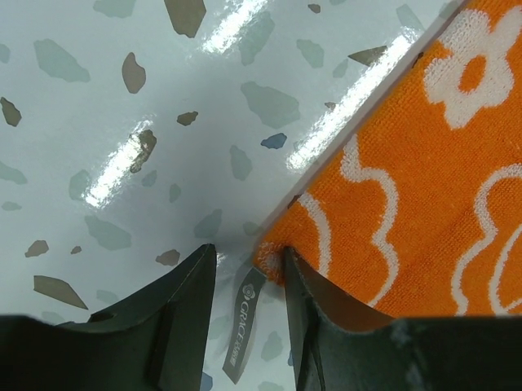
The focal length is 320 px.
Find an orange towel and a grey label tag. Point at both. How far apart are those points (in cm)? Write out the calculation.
Orange towel: pixel (424, 187), depth ≈ 15.0 cm
Grey label tag: pixel (245, 322), depth ≈ 16.7 cm
Difference across the image ≈ 11.1 cm
Depth difference = 16.7 - 15.0 = 1.7 cm
Distance = √(difference across the image² + depth difference²) = √(11.1² + 1.7²) = 11.2 cm
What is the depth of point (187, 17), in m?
0.117
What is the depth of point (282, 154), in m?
0.141
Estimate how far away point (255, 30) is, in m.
0.122
